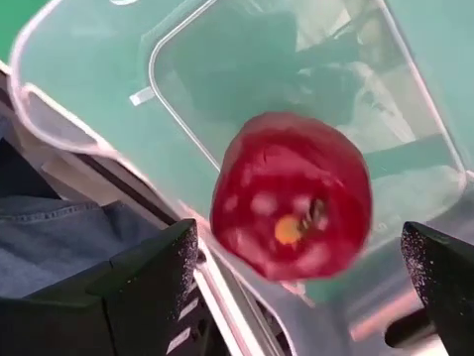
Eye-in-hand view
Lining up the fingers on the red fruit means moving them 0.4 centimeters to the left and 1.3 centimeters up.
